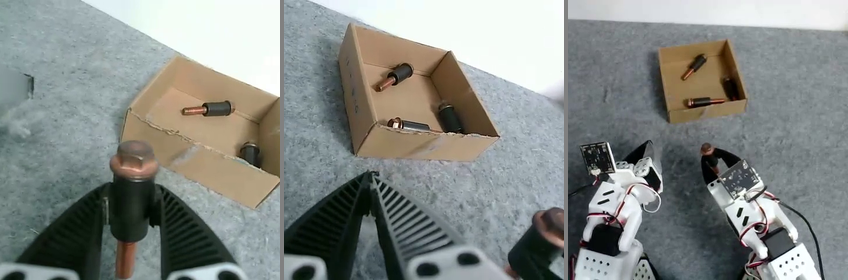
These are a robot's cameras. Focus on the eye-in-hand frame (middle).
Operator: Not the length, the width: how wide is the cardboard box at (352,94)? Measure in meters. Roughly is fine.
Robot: Approximately 0.16 meters.
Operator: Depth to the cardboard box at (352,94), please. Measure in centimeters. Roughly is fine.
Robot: Approximately 27 centimeters.
